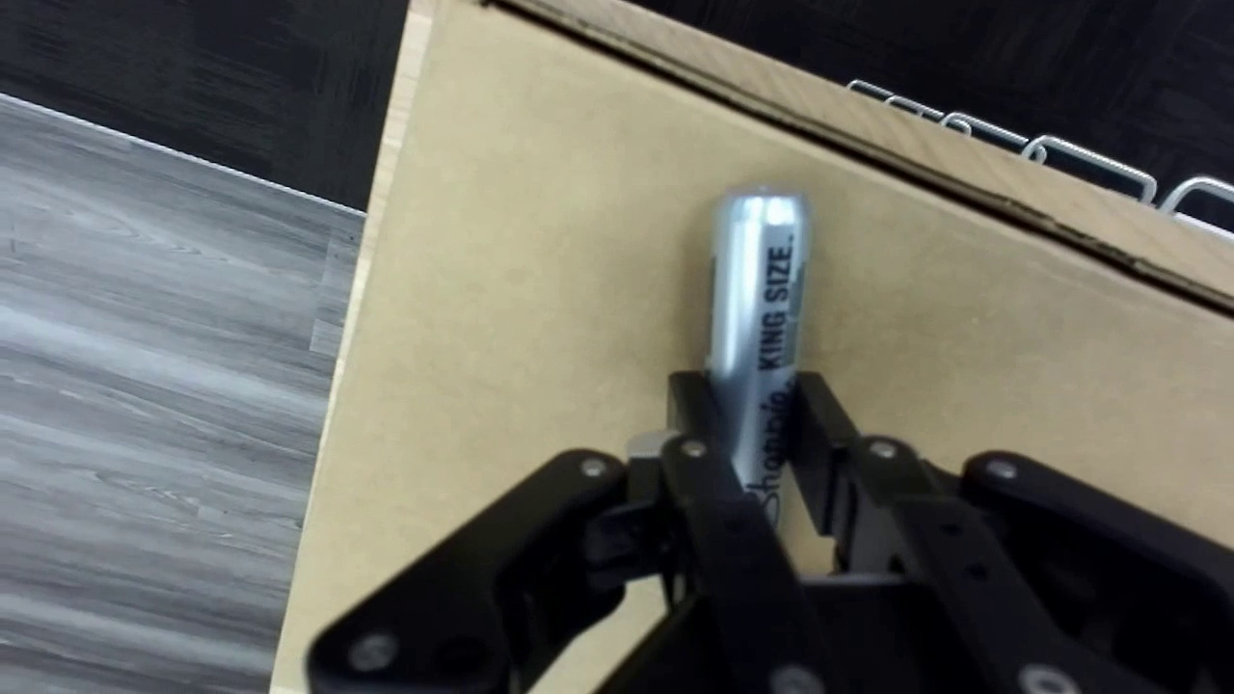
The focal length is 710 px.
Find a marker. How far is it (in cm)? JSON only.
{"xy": [757, 279], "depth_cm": 14.9}
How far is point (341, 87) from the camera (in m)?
1.01
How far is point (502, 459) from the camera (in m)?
0.19
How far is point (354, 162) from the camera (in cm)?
106.0
